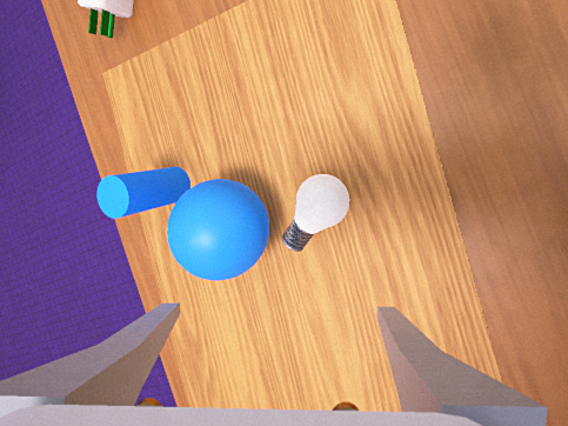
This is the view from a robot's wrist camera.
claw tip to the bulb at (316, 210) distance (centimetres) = 9.6
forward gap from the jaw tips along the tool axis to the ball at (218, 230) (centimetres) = 8.8
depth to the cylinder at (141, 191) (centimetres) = 25.8
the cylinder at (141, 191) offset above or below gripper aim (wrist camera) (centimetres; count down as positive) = -1.8
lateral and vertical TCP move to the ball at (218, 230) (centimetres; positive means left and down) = (4.2, -0.2)
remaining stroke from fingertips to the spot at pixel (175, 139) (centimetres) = 17.6
